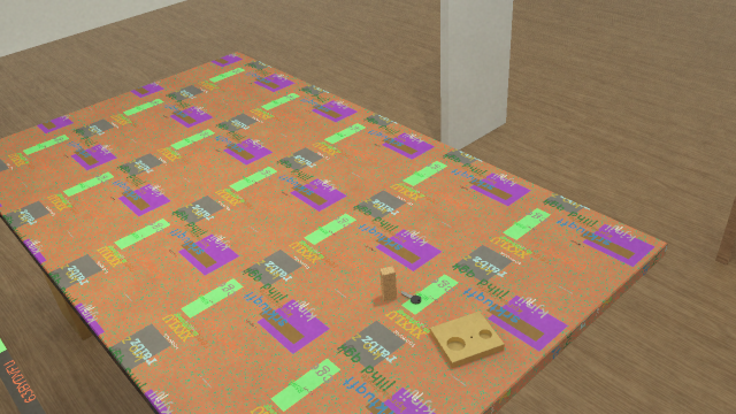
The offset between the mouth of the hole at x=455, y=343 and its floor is 1.0 centimeters.
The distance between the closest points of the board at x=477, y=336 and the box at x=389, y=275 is 9.4 centimeters.
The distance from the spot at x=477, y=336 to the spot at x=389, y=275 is 16.8 centimeters.
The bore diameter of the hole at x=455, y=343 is 2.8 centimeters.
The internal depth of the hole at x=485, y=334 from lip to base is 0.9 centimeters.
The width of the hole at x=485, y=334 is 2.0 centimeters.
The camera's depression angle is 35°.
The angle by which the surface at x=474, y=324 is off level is 1°.
